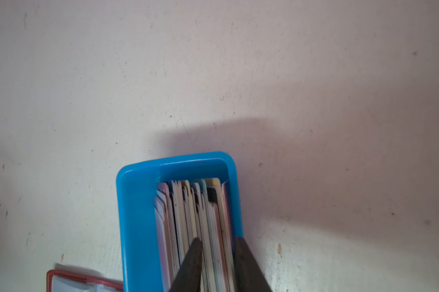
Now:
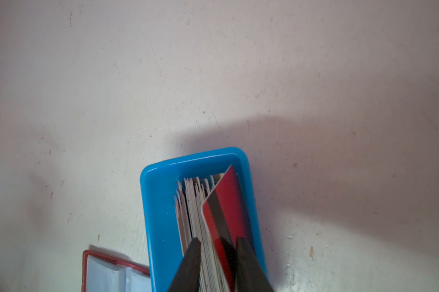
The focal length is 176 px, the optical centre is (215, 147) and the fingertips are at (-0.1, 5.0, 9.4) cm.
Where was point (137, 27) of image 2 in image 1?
[99, 29]
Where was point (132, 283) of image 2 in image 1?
out of view
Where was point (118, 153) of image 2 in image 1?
[82, 163]
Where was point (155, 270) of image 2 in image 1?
[129, 284]
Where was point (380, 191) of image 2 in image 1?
[337, 185]
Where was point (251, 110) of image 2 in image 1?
[217, 112]
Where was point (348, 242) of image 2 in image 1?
[312, 236]
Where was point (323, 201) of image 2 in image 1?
[287, 198]
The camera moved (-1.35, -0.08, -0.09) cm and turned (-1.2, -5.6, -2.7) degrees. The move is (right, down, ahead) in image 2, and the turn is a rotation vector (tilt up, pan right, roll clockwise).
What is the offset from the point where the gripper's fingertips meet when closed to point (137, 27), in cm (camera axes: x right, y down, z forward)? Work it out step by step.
Same point in image 1: (99, 29)
Lens distortion: small
Without the rotation = (99, 29) rotated by (1.2, 5.6, 2.7) degrees = (126, 26)
Shift in x = 126 - 137 = -11 px
Pixels from centre = 126 - 215 = -89 px
Depth = (focal length * move right - pixels from centre * move ahead) / shift = (176 * (-1.35) - (-89) * (-0.09)) / (-11) = (-237.6 - 8.01) / (-11) = -245.61 / (-11) = 22.3 cm
Right of the camera ≈ -9.8 cm
Down from the camera ≈ -14.3 cm
Offset = (right, down, depth) - fingertips = (-9.8, -14.3, 22.3) - (-0.1, 5.0, 9.4) = (-9.7, -19.3, 12.9) cm
Between the fingers? no
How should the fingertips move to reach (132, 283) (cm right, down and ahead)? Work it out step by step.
Same point in image 1: out of view, so can't triangulate
Depth by eye ≈ 19.2 cm
Right of the camera ≈ -9.0 cm
Down from the camera ≈ 14.0 cm
Offset = (right, down, depth) - fingertips = (-9.0, 14.0, 19.2) - (-0.1, 5.0, 9.4) = (-8.9, 9.0, 9.8) cm
Between the fingers? no
